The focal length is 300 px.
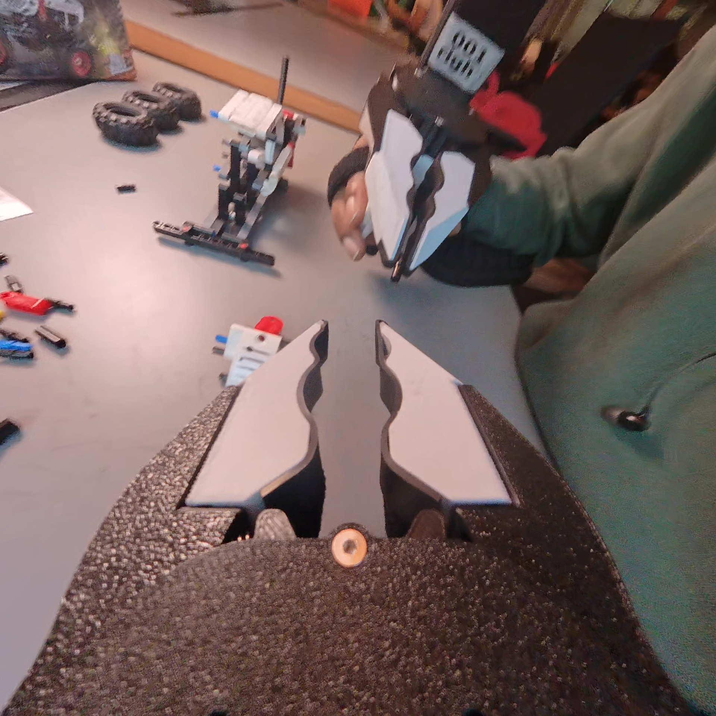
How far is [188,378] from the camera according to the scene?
0.637 feet

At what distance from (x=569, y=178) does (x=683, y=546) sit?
0.36m

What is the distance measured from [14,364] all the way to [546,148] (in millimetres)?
1213

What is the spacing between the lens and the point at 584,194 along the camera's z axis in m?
0.33

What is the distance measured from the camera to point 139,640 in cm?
4.2

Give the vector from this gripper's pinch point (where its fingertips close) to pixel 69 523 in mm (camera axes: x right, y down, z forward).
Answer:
(-132, 90, -15)

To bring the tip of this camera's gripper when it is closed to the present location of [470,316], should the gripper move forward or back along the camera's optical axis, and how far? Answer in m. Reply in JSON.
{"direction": "forward", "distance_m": 0.168}

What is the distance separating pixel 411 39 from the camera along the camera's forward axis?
2555 mm

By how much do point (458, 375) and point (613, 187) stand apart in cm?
26.6

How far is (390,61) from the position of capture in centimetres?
100.0

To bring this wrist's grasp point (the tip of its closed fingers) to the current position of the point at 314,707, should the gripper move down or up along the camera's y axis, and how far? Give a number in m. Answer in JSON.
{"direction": "down", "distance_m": 0.057}

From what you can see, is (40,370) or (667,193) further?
(667,193)

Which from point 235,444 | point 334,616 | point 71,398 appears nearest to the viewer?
point 334,616

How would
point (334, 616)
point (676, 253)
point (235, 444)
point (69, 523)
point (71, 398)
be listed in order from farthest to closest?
1. point (676, 253)
2. point (71, 398)
3. point (69, 523)
4. point (235, 444)
5. point (334, 616)

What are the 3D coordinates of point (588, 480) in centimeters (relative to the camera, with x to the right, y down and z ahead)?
(15.5, 8.3, 20.3)

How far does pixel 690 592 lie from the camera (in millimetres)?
156

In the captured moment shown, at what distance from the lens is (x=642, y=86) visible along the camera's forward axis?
2.72 m

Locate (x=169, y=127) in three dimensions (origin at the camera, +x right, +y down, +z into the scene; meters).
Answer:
(-0.233, -0.284, 0.370)

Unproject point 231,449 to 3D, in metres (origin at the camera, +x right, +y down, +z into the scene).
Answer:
(-0.031, 0.023, 0.074)

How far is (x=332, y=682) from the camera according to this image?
0.04 meters

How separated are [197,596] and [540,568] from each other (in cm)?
5.7

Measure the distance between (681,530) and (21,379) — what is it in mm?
373

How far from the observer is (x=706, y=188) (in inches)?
8.06

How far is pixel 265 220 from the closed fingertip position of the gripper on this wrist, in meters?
0.24

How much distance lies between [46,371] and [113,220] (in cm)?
15.5

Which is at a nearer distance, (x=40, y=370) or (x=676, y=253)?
(x=40, y=370)

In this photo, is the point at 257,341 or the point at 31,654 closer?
the point at 31,654
